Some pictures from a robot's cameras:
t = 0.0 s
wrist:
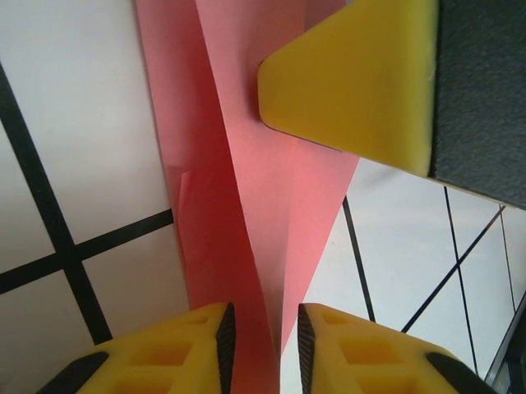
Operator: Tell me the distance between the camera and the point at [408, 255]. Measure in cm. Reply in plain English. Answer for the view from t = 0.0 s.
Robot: It's about 17.0 cm away.
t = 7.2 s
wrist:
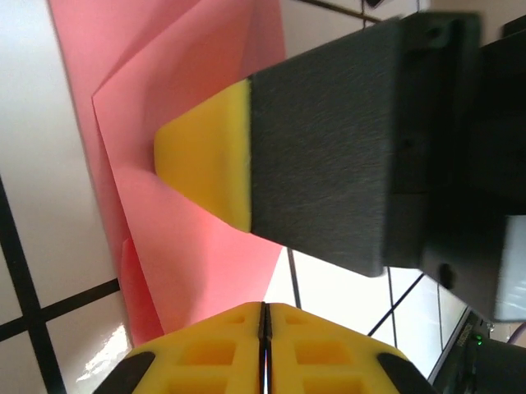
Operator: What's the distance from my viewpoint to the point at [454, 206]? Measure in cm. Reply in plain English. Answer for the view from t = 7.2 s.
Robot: That's 7.9 cm.
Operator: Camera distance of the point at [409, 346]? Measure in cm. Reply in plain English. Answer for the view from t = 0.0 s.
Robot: 6.6 cm.
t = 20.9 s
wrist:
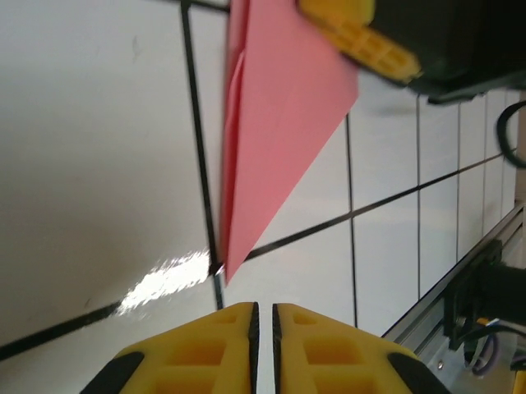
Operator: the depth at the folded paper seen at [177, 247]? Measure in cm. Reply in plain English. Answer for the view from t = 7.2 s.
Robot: Somewhere near 11.2 cm.
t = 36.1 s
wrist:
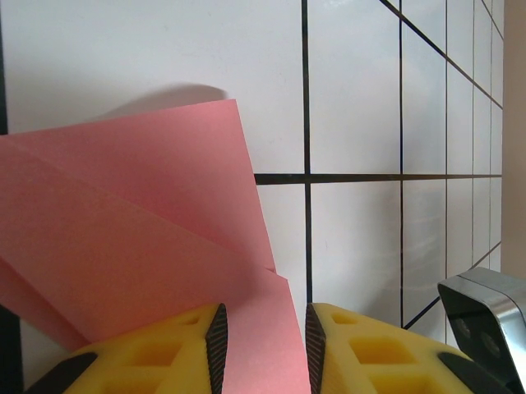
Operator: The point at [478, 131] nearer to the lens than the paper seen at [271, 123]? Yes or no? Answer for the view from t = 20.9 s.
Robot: No.
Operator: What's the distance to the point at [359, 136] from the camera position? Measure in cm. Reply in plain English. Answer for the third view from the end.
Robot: The depth is 7.2 cm.
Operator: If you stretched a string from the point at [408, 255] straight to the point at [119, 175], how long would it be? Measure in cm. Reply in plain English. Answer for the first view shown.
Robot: It's about 14.9 cm.
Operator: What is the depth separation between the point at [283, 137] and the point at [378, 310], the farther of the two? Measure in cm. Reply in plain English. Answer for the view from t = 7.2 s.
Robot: Approximately 14.8 cm.
